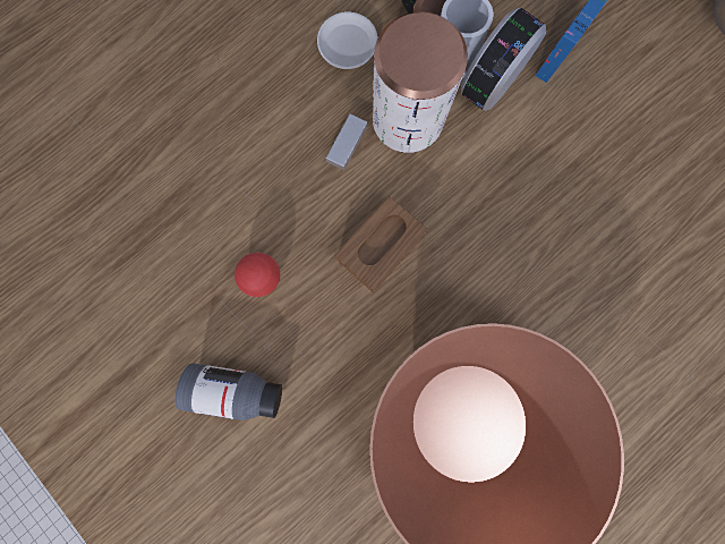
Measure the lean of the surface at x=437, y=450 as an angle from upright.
90°
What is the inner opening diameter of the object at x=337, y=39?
61 millimetres
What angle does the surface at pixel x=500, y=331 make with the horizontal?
67°
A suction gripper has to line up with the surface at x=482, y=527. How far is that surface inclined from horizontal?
63°
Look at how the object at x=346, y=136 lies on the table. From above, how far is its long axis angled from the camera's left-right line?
63°
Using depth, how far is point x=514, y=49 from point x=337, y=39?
191 millimetres
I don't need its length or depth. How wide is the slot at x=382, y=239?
23 millimetres
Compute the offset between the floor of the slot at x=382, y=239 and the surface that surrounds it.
9 millimetres
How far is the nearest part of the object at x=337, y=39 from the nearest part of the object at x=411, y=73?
37 millimetres
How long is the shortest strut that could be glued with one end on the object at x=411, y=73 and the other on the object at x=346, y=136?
5 millimetres
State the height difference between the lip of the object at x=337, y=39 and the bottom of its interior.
8 millimetres
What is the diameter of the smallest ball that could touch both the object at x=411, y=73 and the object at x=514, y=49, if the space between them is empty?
13 millimetres
